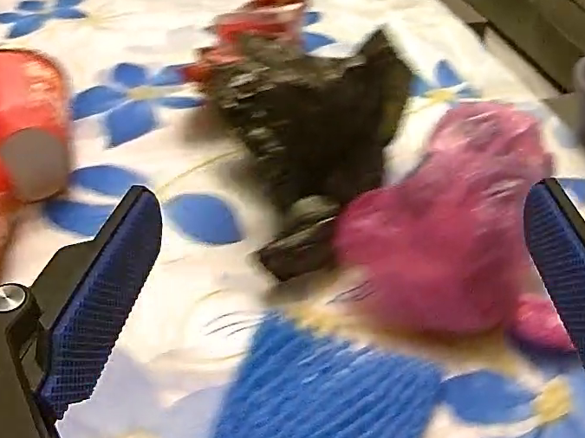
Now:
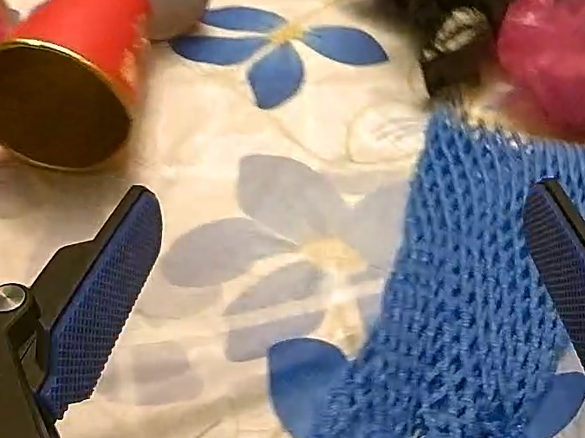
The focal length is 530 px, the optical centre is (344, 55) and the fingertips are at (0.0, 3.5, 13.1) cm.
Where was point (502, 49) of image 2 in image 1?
[343, 251]
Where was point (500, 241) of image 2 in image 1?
out of view
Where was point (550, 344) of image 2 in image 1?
out of view
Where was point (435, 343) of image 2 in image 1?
out of view
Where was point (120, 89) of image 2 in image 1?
out of view
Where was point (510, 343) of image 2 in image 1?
out of view
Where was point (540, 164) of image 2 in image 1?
[368, 380]
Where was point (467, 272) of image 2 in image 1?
out of view
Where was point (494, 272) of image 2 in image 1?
out of view
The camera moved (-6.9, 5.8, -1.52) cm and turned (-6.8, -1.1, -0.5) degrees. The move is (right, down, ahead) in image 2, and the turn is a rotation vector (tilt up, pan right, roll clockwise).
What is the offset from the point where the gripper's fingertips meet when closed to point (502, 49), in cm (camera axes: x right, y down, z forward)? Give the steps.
Same point in image 1: (343, 251)
Lens distortion: small
Without the rotation = (343, 251) rotated by (6.8, 1.1, 0.5) degrees = (352, 182)
Parallax in x = 352 - 502 = -150 px
Pixels from centre = 352 - 344 = 8 px
Depth = (focal length * move right - pixels from centre * move ahead) / parallax = (530 * (-6.9) - 8 * (-1.52)) / (-150) = (-3657 - (-12.16)) / (-150) = -3644.84 / (-150) = 24.3 cm
Right of the camera ~ 7.5 cm
Down from the camera ~ -0.3 cm
Offset = (right, down, depth) - fingertips = (7.5, -0.3, 24.3) - (0.0, 3.5, 13.1) = (7.5, -3.8, 11.2) cm
Between the fingers? no
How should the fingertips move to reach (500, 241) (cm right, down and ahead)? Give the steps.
Same point in image 1: out of view, so can't triangulate
Estimated depth ~ 17.3 cm
Right of the camera ~ 5.5 cm
Down from the camera ~ 6.6 cm
Offset = (right, down, depth) - fingertips = (5.5, 6.6, 17.3) - (0.0, 3.5, 13.1) = (5.5, 3.1, 4.2) cm
Between the fingers? no
